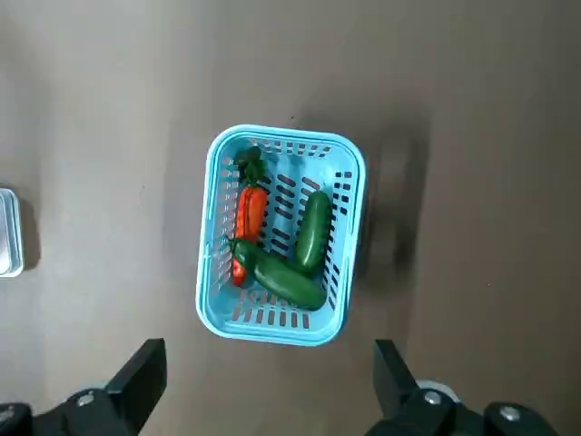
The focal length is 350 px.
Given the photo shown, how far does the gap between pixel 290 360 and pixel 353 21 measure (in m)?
0.581

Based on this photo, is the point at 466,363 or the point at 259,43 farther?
the point at 466,363

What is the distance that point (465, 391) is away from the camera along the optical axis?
637mm

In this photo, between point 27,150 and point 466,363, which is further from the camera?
point 466,363

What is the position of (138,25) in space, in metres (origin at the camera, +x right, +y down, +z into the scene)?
(-0.245, -0.309, 0.556)

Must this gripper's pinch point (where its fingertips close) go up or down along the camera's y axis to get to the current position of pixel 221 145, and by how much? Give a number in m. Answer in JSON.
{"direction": "up", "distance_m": 0.146}

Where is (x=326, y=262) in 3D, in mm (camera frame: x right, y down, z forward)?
(56, 68, 566)

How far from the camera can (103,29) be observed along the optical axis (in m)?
0.557

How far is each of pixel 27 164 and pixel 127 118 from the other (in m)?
0.187

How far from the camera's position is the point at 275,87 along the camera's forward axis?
0.569 metres

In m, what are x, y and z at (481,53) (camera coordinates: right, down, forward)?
(0.307, -0.270, 0.564)

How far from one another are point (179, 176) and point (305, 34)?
30.8 cm

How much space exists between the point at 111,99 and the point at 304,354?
21.40 inches

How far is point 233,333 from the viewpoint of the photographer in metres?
0.451

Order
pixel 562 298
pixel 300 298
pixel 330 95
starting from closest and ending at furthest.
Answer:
pixel 300 298 < pixel 330 95 < pixel 562 298

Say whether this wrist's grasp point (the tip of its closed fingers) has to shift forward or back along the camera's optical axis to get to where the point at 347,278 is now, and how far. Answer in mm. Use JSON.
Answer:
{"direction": "forward", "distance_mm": 298}

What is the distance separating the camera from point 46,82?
566 mm

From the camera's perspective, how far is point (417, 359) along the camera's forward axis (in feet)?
2.063

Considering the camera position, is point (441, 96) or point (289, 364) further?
point (289, 364)

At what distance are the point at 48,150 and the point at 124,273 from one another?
0.240 metres

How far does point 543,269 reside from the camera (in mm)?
610

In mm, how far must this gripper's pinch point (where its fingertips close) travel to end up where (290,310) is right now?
386

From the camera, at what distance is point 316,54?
1.848ft

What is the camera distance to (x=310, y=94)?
57.1 cm

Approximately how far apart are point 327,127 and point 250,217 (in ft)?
0.638

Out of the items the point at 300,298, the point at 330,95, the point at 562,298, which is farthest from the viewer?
the point at 562,298

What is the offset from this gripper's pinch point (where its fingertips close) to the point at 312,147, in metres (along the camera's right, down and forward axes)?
(0.037, -0.153, 0.324)
